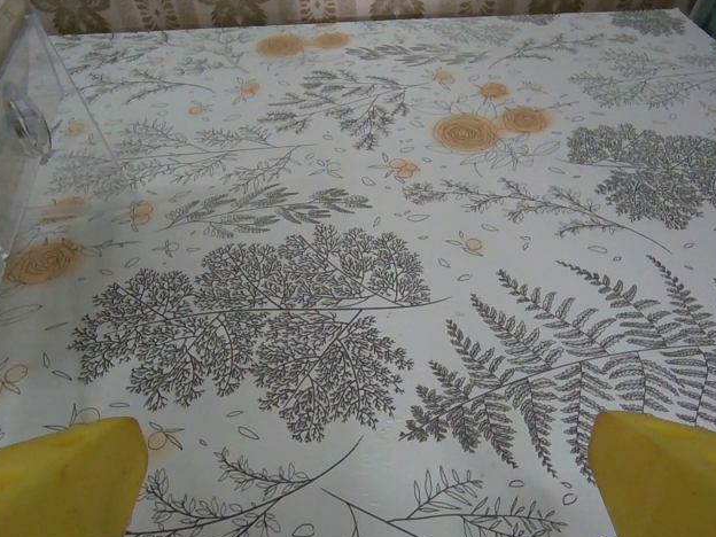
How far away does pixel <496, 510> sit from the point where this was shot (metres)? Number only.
0.144
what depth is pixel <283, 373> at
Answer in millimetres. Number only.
178
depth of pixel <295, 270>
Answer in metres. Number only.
0.211
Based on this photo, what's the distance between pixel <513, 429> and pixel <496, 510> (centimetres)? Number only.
2.8
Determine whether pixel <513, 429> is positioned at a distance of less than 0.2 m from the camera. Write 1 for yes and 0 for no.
1
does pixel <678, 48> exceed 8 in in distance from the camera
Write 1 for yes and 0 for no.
1
